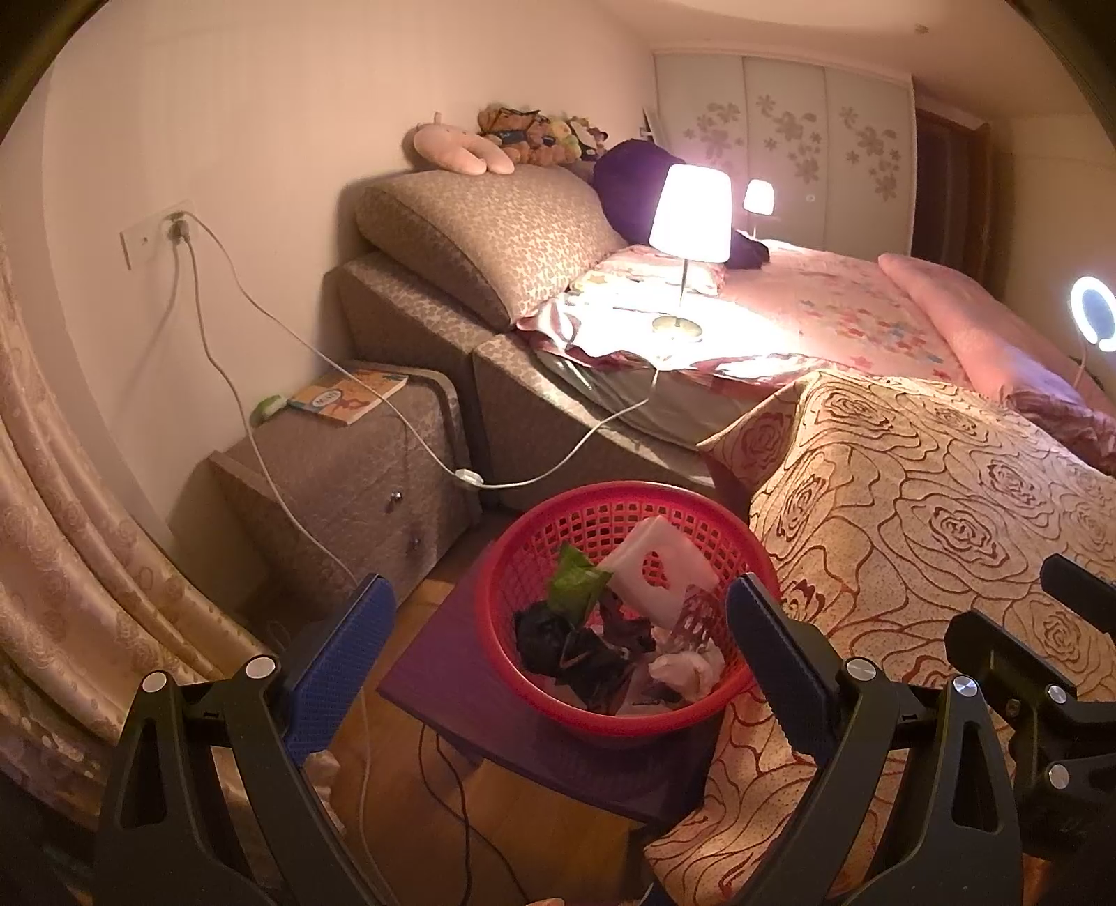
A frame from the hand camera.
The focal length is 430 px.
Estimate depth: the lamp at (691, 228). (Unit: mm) 698 millimeters
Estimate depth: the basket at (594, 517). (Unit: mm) 361 millimeters
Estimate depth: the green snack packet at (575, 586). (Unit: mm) 317 millimeters
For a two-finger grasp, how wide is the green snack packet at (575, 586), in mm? 39 millimeters
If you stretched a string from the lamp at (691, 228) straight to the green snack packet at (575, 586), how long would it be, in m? 0.701 meters
